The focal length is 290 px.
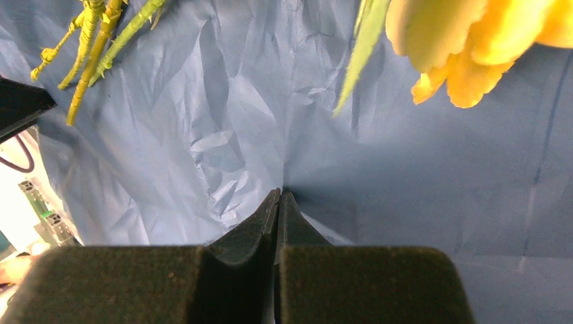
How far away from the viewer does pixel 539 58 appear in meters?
0.068

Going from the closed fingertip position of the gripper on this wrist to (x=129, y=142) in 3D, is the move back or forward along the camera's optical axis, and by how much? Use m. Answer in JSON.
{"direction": "forward", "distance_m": 0.079}

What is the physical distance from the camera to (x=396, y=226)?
0.377 ft

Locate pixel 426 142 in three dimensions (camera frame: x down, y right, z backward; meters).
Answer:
(-0.006, 0.043, -0.094)

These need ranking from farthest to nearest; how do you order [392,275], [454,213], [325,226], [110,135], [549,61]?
[110,135]
[325,226]
[454,213]
[549,61]
[392,275]

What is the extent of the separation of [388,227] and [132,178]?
223 millimetres

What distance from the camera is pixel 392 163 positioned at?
0.104 m

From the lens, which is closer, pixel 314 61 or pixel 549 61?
pixel 549 61

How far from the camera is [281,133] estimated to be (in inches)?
5.12

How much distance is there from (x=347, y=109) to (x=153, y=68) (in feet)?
0.401

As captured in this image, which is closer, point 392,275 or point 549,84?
point 392,275

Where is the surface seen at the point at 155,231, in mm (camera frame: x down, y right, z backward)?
(65, -125, -268)

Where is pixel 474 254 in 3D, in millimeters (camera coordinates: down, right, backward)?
(33, 64, -101)

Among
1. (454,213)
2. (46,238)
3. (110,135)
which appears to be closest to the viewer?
(454,213)

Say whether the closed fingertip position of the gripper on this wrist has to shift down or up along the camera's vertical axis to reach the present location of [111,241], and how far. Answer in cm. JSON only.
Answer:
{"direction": "down", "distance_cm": 7.5}

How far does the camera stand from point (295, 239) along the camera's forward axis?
3.28 inches

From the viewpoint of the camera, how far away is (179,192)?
21.2 centimetres

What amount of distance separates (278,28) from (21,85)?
11.35 inches

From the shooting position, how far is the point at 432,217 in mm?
104

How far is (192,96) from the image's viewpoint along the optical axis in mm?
154

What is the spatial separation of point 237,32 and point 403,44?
0.078 metres

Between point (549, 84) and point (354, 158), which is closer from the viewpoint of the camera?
point (549, 84)

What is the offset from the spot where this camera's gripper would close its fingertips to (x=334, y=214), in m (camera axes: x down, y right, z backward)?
(0.006, 0.025, 0.015)

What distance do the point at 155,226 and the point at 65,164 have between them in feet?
0.519

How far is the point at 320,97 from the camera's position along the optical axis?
4.29 inches

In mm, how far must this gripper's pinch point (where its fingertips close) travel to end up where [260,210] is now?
36
